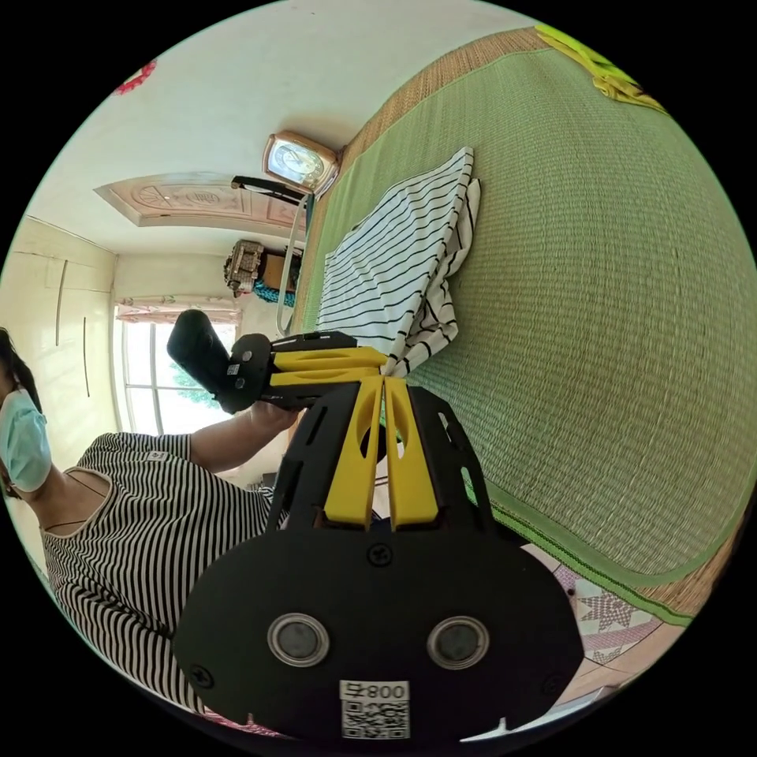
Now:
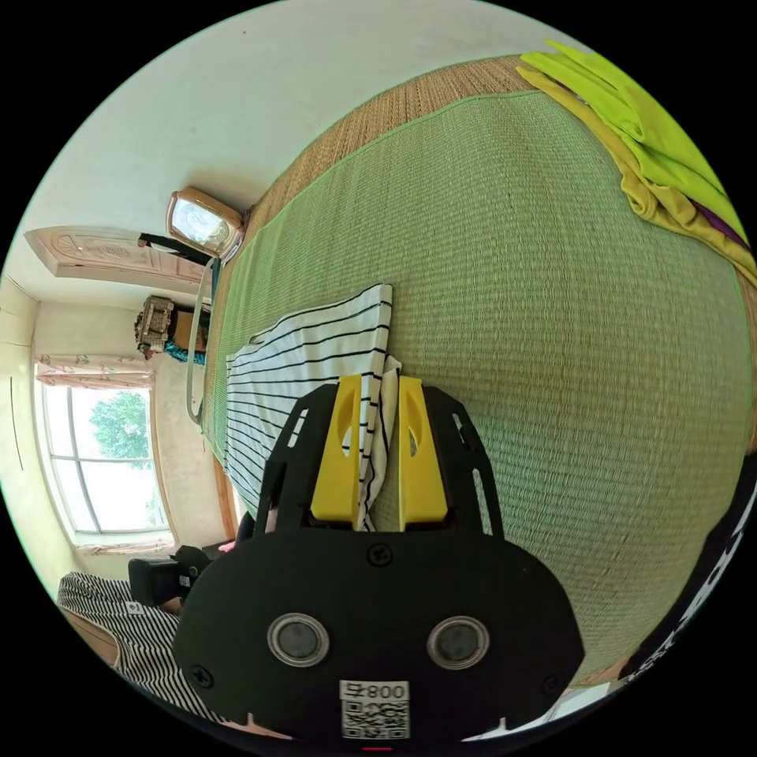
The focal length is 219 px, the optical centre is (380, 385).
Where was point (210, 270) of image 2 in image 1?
[303, 209]
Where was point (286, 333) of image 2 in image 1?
[391, 200]
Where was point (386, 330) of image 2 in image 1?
[470, 168]
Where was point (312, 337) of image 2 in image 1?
[415, 191]
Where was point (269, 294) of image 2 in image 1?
[372, 191]
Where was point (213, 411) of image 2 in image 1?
[303, 315]
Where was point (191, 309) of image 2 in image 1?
[282, 253]
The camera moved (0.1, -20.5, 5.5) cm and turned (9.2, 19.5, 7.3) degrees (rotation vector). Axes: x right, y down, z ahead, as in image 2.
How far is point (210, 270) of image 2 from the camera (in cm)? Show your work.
Same point in image 1: (303, 209)
Lens distortion: too large to triangulate
Depth ≈ 85.8 cm
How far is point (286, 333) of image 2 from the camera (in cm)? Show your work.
Same point in image 1: (391, 200)
Lens distortion: too large to triangulate
Depth ≈ 30.2 cm
